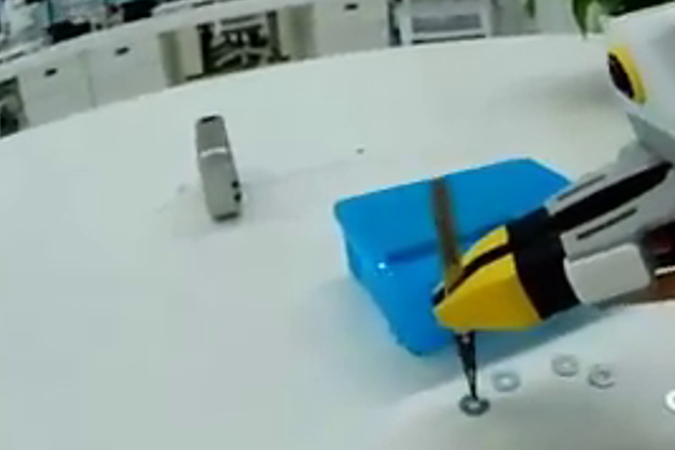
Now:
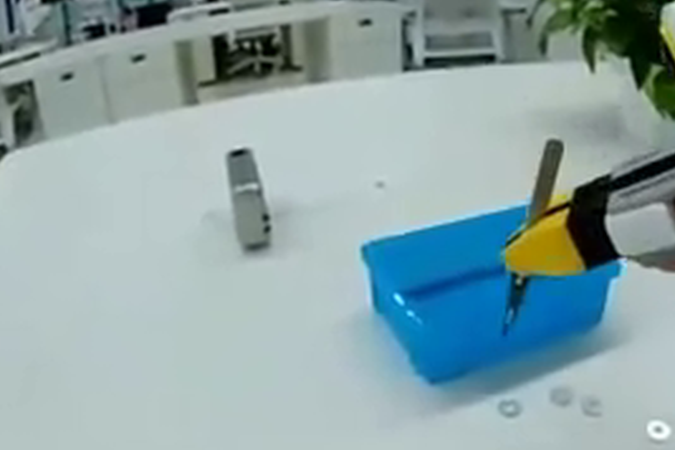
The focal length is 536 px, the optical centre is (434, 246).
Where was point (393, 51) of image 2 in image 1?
[379, 35]
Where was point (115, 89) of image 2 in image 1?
[99, 83]
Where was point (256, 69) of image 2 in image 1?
[243, 60]
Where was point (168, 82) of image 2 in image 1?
[153, 74]
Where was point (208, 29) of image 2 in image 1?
[193, 19]
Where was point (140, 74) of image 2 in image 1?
[124, 67]
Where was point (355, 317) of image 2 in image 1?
[331, 285]
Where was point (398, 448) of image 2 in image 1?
[377, 428]
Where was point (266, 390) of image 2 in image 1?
[230, 367]
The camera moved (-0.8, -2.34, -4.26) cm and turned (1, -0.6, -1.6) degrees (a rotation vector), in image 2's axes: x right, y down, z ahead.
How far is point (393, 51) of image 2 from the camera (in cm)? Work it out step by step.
Match in image 1: (379, 35)
Lens distortion: too large to triangulate
Estimated depth ≈ 271.1 cm
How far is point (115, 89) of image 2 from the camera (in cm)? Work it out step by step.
Match in image 1: (99, 83)
Lens distortion: too large to triangulate
Estimated depth ≈ 219.5 cm
